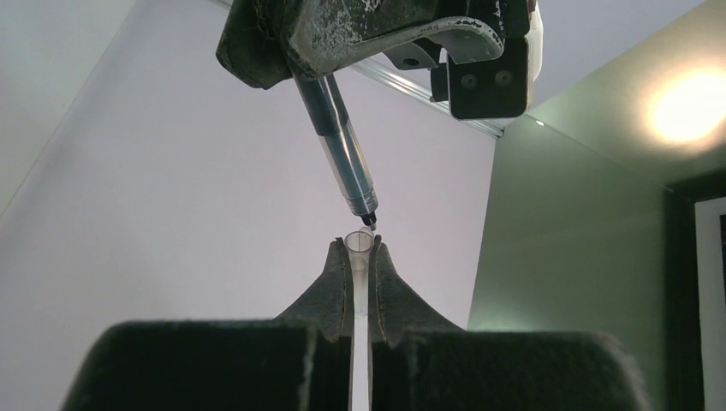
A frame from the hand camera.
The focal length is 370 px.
Camera distance of point (x=147, y=213) (cm)? Answer in JSON.
=> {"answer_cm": 71.1}
Where along the depth axis is point (x=577, y=140), counting from the camera (cm)? Answer in JSON.
=> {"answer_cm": 122.0}
Please estimate how far point (x=577, y=140) lies from point (x=304, y=50). Measure in cm. Answer in JSON.
=> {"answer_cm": 135.9}
